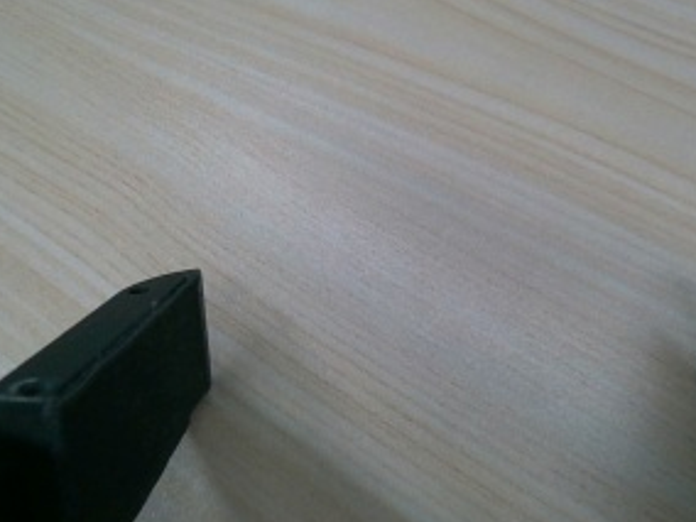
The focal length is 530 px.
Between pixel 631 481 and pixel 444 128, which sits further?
pixel 444 128

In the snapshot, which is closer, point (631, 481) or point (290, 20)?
point (631, 481)

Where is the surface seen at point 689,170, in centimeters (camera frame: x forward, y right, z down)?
(11.7, 8.0, -2.1)

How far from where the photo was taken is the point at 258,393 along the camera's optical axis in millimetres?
107

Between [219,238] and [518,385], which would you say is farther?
[219,238]

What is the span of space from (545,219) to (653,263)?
0.025 meters

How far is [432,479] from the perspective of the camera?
0.317 ft

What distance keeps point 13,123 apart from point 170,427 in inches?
4.08

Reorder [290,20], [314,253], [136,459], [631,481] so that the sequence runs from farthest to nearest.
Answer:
[290,20] → [314,253] → [631,481] → [136,459]

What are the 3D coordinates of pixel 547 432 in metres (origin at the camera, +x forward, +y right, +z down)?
(0.097, 0.038, 0.032)

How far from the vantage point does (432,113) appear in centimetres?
13.0

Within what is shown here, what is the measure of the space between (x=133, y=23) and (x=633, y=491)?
166 millimetres

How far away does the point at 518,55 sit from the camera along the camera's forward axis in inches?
5.35

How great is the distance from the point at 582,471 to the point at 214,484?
0.067m

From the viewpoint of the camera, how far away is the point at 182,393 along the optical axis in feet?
0.267

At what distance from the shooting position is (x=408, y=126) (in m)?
0.130

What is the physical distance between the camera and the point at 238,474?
10.1 centimetres

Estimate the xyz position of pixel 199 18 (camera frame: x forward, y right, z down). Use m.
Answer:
(0.151, -0.041, -0.068)

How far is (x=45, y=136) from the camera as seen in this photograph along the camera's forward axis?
0.455ft

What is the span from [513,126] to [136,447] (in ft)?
0.343

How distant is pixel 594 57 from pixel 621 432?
0.095 meters

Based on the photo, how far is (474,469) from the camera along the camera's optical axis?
97mm

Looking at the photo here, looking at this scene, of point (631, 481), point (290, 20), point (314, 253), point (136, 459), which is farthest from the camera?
point (290, 20)
